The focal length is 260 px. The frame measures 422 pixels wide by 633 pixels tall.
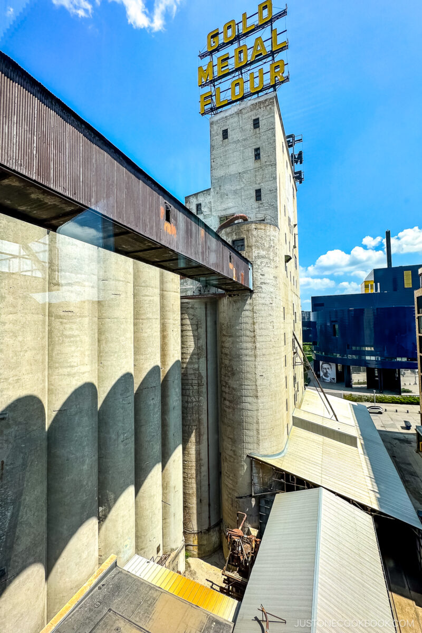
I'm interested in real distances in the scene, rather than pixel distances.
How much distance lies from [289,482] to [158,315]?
12730 millimetres

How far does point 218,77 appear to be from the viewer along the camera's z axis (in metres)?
26.3

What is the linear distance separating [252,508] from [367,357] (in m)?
46.0

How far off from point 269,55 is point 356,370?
77.8 meters

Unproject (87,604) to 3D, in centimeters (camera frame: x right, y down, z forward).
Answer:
(-398, 926, 852)

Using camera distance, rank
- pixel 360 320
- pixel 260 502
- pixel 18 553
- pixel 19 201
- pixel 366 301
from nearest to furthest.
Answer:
pixel 19 201, pixel 18 553, pixel 260 502, pixel 360 320, pixel 366 301

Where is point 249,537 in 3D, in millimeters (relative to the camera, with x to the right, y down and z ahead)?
(2119, 12095, 14477)

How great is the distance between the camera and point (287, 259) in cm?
2525

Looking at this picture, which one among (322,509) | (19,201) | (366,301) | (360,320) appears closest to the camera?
(19,201)

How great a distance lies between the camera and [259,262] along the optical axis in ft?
58.1

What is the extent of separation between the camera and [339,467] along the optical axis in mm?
17188

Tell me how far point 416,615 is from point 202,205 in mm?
30085

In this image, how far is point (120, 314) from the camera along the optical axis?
12133mm

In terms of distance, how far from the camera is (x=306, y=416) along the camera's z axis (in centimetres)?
2381

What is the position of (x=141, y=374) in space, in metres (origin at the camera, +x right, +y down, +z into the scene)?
(-3.63, 3.02, 13.84)

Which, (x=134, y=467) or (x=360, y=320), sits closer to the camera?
(x=134, y=467)

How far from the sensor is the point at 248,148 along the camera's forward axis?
23.1m

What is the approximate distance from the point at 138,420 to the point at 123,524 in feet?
14.3

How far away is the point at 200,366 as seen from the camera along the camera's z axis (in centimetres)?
1895

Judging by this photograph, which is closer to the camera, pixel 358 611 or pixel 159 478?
pixel 358 611

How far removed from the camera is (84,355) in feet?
33.6

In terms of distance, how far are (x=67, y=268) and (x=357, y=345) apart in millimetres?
57089

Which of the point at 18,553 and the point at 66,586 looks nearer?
the point at 18,553
